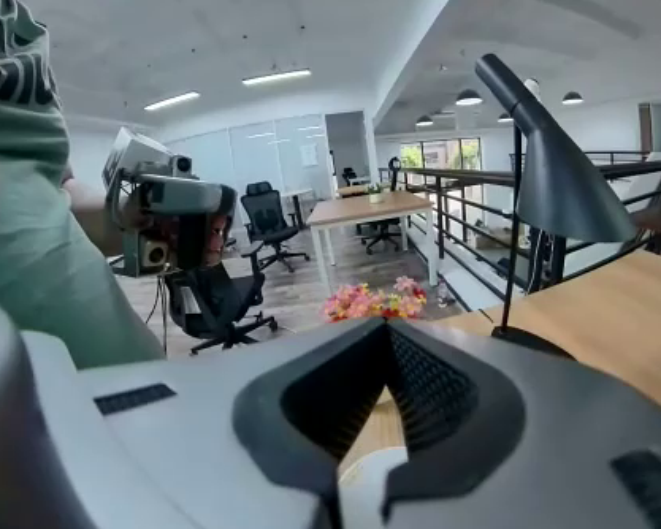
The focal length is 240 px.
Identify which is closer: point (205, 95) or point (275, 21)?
point (275, 21)

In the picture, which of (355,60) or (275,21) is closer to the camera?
(275,21)

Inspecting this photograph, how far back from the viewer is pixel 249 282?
161.8cm

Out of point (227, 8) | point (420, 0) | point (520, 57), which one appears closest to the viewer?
point (420, 0)

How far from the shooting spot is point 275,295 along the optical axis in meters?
2.465

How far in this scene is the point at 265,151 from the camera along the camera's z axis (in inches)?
190.03

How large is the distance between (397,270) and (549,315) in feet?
6.740

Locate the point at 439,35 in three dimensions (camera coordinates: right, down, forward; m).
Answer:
(0.784, -1.791, 1.194)

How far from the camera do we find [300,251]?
3572 millimetres

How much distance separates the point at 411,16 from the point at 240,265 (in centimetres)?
363.2

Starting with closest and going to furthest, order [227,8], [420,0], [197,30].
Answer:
[420,0] < [227,8] < [197,30]

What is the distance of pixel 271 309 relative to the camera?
88.16 inches

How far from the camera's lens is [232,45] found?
10.577 ft

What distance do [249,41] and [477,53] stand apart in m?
4.743

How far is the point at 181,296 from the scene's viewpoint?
1.298 m

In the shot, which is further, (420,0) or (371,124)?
(371,124)

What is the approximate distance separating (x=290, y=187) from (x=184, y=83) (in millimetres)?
3484

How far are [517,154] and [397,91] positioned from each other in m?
3.393

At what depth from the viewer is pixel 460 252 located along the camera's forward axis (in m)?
2.060

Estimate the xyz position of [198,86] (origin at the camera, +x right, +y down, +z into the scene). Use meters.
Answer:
(-3.167, -3.660, 4.249)

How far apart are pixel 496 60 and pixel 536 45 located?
235.82 inches

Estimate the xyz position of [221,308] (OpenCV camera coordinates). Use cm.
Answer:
(-61.7, 25.7, 138.5)

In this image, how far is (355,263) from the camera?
111.28 inches
